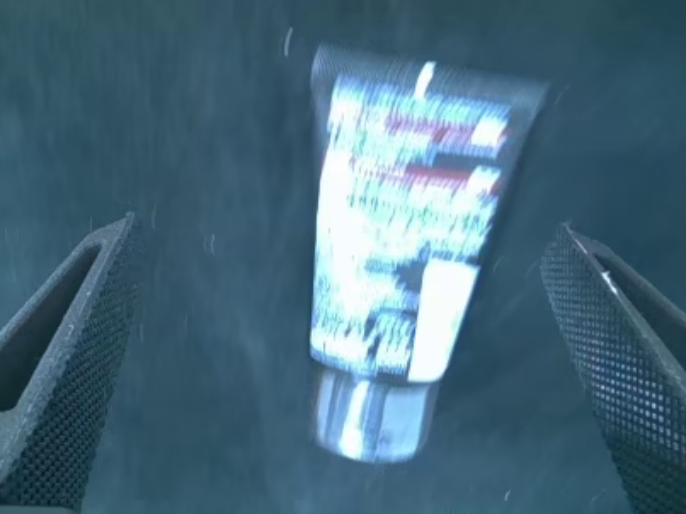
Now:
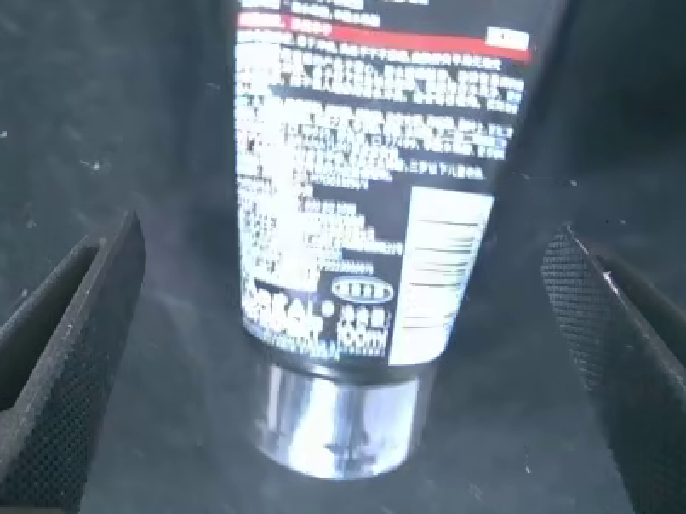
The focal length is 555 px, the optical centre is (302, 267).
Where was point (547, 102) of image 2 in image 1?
[512, 210]
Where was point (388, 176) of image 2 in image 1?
[412, 253]
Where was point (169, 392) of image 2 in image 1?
[234, 416]
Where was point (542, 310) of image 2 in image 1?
[516, 359]
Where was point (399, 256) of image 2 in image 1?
[416, 305]
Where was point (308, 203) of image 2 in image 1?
[361, 271]
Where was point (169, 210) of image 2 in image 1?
[255, 275]
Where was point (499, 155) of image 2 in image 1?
[480, 246]
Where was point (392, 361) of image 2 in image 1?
[410, 378]
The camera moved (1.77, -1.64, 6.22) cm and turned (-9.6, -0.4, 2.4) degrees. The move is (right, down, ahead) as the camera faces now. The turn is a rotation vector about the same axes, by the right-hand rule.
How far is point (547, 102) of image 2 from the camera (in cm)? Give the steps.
In image 1: (512, 210)
Lens distortion: small
Without the rotation = (512, 210) rotated by (9.6, 0.4, -2.4) degrees = (519, 104)
Shift in x = 519 - 547 = -28 px
Pixels from centre = 519 - 302 = 217 px
Depth = (focal length * move right - pixels from centre * move ahead) / shift = (555 * 1.77 - 217 * 6.22) / (-28) = (982.35 - 1349.74) / (-28) = -367.39 / (-28) = 13.1 cm
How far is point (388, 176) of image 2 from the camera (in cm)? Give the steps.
In image 1: (412, 253)
Lens distortion: small
Without the rotation = (412, 253) rotated by (9.6, 0.4, -2.4) degrees = (416, 154)
Shift in x = 416 - 388 = 28 px
Pixels from centre = 416 - 302 = 114 px
Depth = (focal length * move right - pixels from centre * move ahead) / shift = (555 * 1.77 - 114 * 6.22) / 28 = (982.35 - 709.08) / 28 = 273.27 / 28 = 9.8 cm
